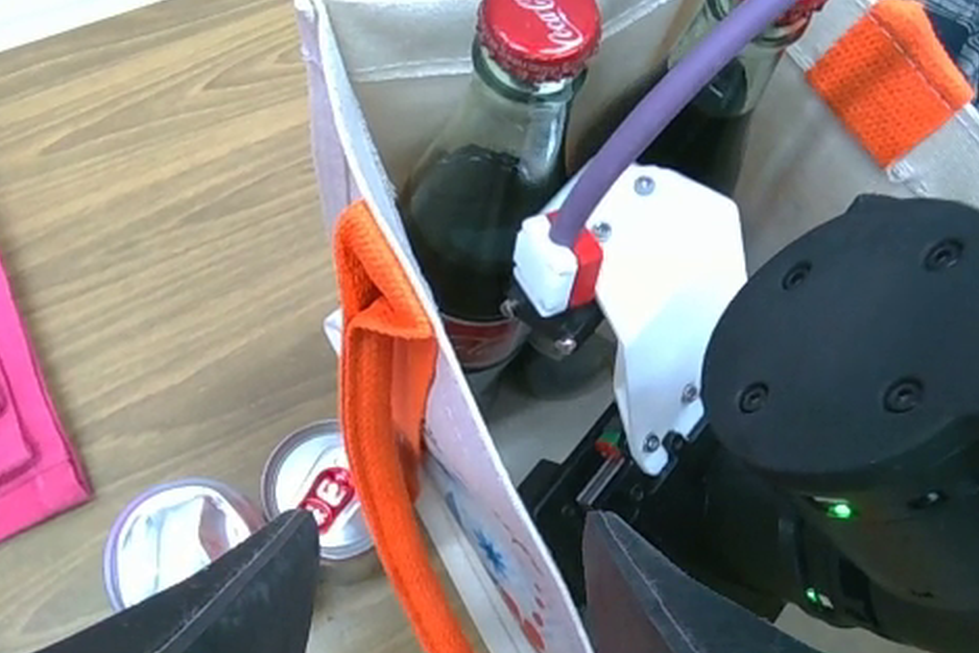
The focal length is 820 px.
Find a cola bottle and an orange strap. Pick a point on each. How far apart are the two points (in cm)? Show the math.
Cola bottle: at (489, 172), depth ≈ 22.5 cm
Orange strap: at (888, 78), depth ≈ 23.0 cm
Offset across the image ≈ 11.7 cm
Depth offset = 23.0 − 22.5 = 0.5 cm
Distance = √(offset across the image² + depth offset²) = √(11.7² + 0.5²) = 11.7 cm
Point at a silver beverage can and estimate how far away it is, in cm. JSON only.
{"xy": [307, 478], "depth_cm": 29.9}
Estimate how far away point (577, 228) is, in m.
0.20
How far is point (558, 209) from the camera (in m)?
0.20
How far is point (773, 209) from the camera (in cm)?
30.1
